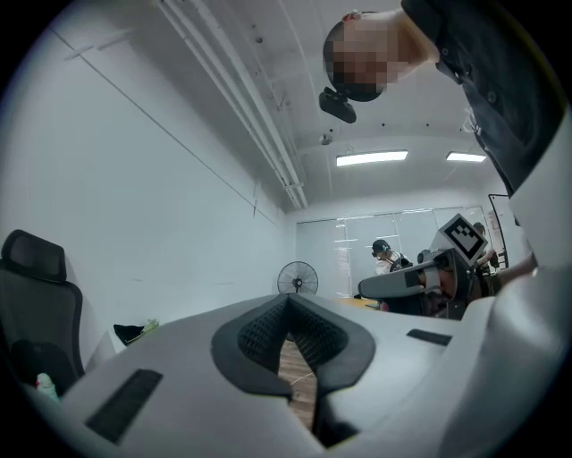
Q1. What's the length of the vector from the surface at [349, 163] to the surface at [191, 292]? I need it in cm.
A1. Somewhere around 268.4 cm.

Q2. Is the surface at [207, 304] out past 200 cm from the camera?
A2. no

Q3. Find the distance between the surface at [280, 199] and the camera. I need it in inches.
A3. Close to 129.0 in.

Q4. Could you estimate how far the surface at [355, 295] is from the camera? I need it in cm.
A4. About 224.3 cm.

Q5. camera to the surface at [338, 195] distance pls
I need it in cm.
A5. 315.4 cm from the camera.

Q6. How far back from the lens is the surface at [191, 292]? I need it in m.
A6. That's 0.909 m.

